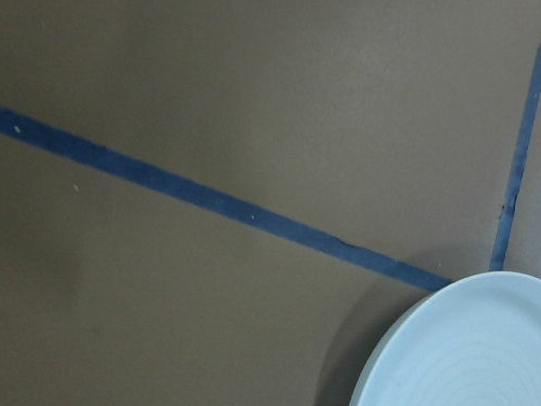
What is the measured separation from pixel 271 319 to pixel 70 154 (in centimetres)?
11.4

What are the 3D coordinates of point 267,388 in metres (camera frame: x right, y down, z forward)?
(-0.001, 0.086, 0.234)

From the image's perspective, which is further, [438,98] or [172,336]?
[438,98]

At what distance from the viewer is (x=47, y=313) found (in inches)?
8.05

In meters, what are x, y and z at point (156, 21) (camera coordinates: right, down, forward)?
(-0.050, -0.080, 0.221)

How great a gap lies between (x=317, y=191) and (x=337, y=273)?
42 mm

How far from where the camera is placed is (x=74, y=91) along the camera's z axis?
0.21 metres

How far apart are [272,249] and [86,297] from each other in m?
0.08

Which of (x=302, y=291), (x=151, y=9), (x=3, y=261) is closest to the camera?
(x=3, y=261)

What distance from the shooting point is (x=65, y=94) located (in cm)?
20.8

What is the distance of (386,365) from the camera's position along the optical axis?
0.24m

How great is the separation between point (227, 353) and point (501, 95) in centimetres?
21.3

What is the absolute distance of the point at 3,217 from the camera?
0.655 ft

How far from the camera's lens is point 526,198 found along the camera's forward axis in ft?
0.96

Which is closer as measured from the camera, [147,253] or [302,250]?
[147,253]

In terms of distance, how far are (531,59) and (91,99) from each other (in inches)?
10.03

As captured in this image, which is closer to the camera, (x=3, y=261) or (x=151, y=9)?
(x=3, y=261)

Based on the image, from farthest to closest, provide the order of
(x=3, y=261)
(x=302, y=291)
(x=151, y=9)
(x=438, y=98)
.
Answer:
(x=438, y=98)
(x=302, y=291)
(x=151, y=9)
(x=3, y=261)

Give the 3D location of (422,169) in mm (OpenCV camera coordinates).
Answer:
(83, -18, 268)

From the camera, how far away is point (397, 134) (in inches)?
10.34

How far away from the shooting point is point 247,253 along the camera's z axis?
23.3 centimetres

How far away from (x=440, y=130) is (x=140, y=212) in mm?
165

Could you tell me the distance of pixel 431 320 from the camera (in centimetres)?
25.2
